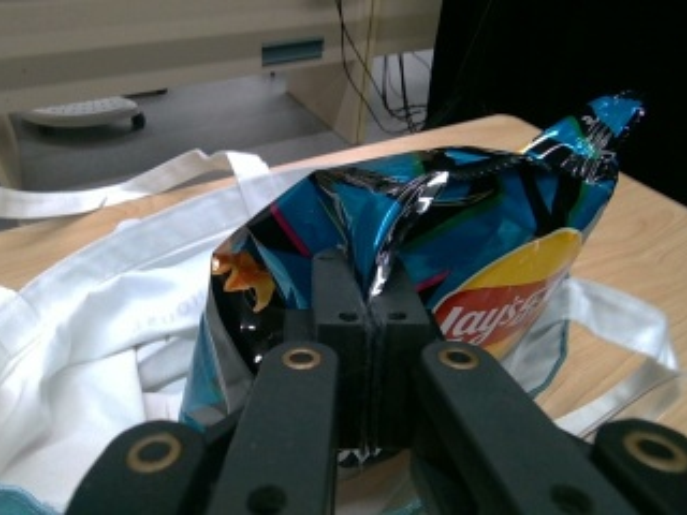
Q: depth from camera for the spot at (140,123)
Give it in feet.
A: 5.6
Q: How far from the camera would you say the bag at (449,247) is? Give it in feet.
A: 0.4
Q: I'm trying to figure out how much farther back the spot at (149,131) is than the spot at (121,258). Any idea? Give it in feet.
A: 4.6
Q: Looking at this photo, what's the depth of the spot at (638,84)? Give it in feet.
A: 4.0
